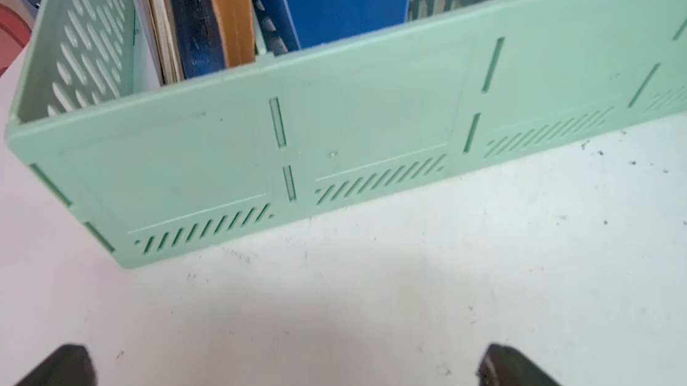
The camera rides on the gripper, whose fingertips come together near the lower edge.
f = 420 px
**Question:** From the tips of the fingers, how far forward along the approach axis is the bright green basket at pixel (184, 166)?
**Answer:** about 2.6 in

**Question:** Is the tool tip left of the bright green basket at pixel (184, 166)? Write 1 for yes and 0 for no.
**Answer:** 0

